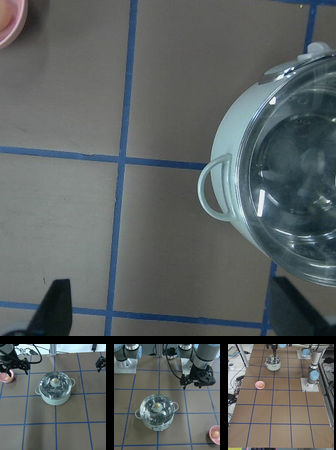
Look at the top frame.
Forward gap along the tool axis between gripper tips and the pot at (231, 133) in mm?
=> 215
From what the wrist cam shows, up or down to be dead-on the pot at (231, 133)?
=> up
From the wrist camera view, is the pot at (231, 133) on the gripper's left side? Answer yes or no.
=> no
